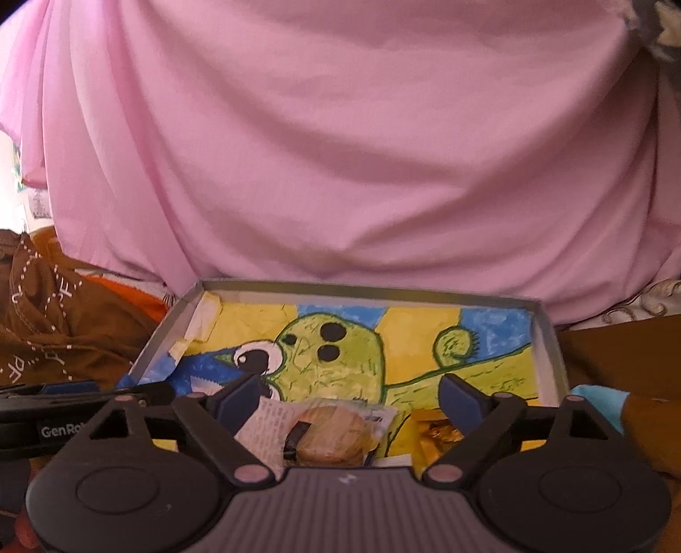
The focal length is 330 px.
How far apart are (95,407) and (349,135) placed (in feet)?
0.859

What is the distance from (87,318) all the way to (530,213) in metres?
0.432

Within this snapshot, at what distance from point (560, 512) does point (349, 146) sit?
27.7cm

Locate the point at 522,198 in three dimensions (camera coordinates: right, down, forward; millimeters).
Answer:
(157, -70, 251)

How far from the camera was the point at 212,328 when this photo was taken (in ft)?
1.070

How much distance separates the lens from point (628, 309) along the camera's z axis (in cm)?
21.9

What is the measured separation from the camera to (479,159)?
240mm

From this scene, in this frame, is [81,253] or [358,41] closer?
[358,41]

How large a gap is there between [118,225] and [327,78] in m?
0.293

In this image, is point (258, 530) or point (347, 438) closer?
point (258, 530)

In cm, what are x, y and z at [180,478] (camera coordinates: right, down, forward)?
(-3.1, 3.7, 4.9)

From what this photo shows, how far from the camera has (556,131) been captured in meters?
0.219

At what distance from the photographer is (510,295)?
27.2cm

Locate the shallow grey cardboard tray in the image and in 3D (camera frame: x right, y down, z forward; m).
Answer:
(547, 345), at (0.166, 0.053, 0.223)

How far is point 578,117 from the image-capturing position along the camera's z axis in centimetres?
21.2

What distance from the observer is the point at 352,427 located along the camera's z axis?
0.582ft

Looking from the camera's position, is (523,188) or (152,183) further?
(152,183)

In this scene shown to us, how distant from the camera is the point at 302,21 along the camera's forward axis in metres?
0.247
